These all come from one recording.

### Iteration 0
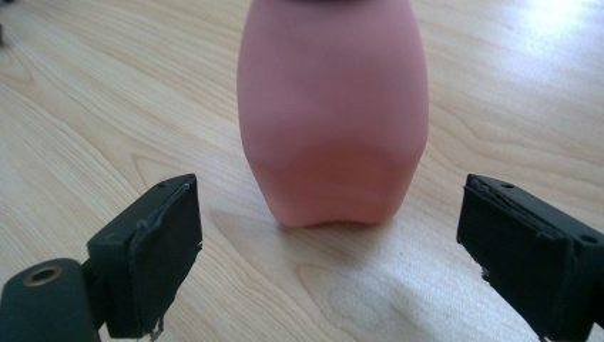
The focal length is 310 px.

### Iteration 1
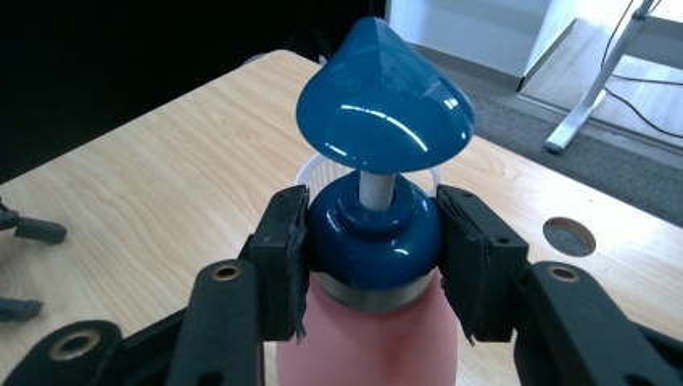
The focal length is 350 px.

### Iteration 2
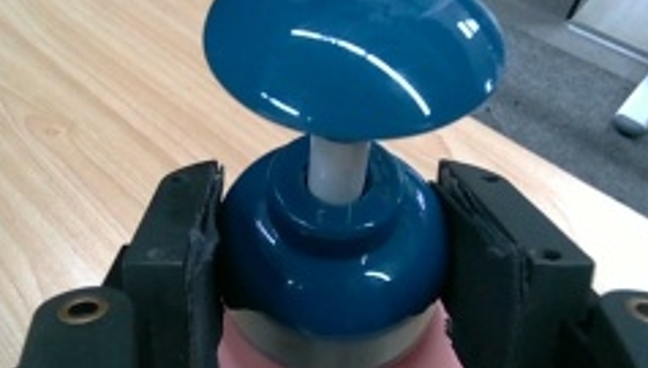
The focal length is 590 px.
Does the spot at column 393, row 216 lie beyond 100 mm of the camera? Nope.
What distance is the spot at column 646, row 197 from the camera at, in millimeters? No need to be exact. 1205 mm.
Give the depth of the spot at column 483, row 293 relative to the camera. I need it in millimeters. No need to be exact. 83 mm.
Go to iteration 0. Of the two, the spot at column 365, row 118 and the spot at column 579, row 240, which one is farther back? The spot at column 365, row 118.
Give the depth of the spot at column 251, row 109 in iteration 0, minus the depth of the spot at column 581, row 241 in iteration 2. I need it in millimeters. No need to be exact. -252 mm.
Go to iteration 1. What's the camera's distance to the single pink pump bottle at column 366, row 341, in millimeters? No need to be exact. 86 mm.
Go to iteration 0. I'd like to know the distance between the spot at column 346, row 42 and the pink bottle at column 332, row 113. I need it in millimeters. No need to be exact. 21 mm.
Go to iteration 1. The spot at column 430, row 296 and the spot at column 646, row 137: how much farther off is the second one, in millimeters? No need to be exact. 1253 mm.
